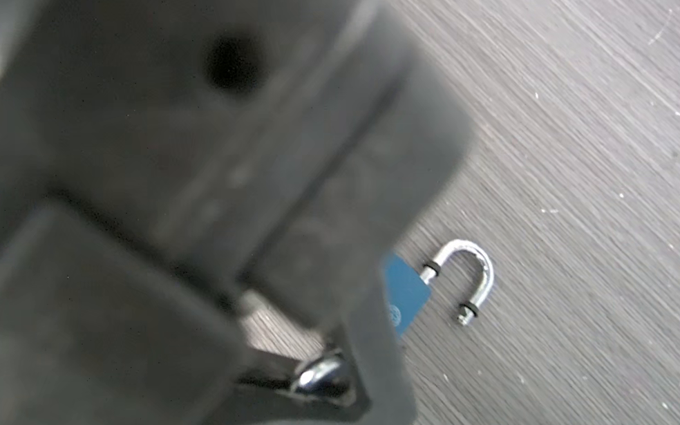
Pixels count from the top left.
| pixel [635, 261] distance from viewpoint | 314 millimeters. |
| closer one (pixel [522, 88], pixel [452, 312]) | Pixel [452, 312]. |
| pixel [508, 50] distance from viewpoint | 323 millimeters. |
| pixel [522, 88] to pixel [452, 312] straight line | 132 millimeters. |
| dist pixel [508, 50] to pixel [531, 28] | 22 millimeters. |
